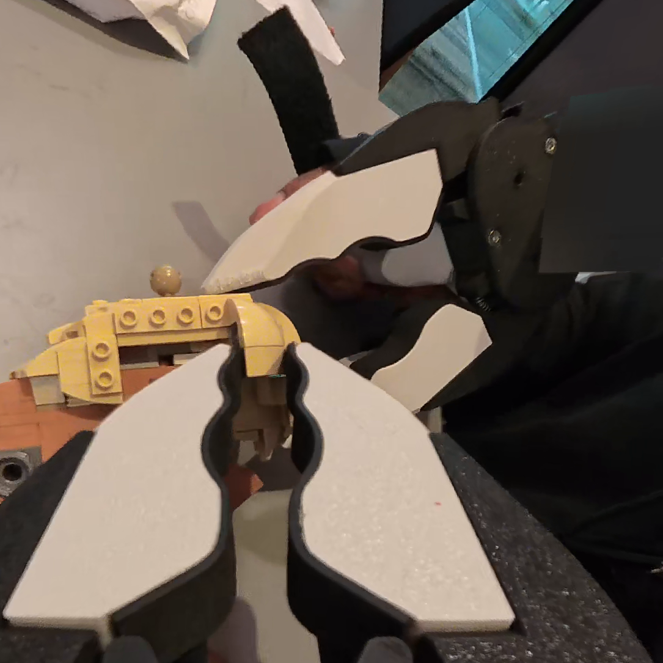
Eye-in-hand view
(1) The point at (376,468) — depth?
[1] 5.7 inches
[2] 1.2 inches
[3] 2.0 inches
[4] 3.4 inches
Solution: [4]
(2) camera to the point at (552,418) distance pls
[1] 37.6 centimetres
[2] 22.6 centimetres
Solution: [1]
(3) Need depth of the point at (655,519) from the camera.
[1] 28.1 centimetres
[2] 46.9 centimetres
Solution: [1]
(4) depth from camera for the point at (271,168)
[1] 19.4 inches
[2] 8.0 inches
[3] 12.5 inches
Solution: [3]
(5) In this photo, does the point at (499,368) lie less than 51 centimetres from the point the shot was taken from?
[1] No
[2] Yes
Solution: [2]
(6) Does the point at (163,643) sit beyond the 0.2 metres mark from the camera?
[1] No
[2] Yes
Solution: [1]
